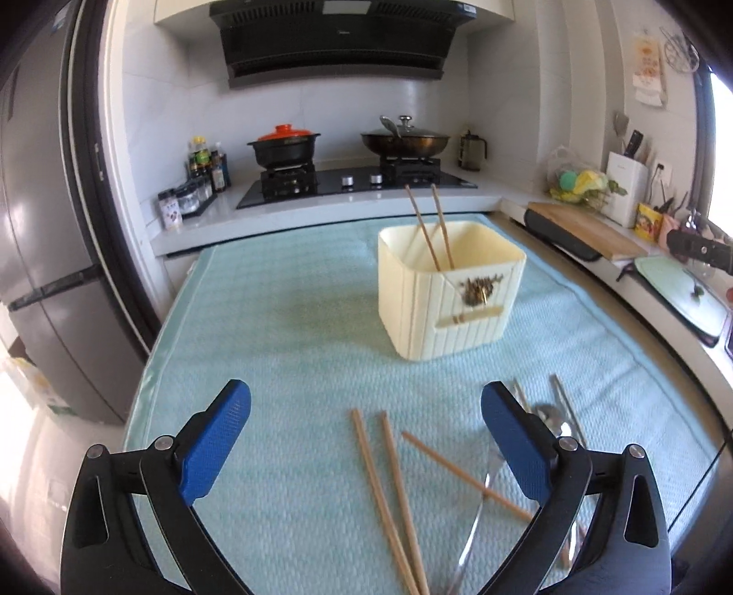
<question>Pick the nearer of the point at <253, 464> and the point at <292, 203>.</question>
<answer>the point at <253, 464></answer>
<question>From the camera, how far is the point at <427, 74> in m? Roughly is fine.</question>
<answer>0.88 m</answer>
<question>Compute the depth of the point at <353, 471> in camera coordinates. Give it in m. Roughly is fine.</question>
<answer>0.23 m</answer>
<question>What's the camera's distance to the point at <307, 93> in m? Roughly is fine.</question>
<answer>0.92 m</answer>
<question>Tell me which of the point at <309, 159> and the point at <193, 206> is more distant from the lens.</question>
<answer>the point at <309, 159></answer>
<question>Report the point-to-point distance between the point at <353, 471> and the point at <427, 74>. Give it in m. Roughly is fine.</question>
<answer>1.32 m</answer>
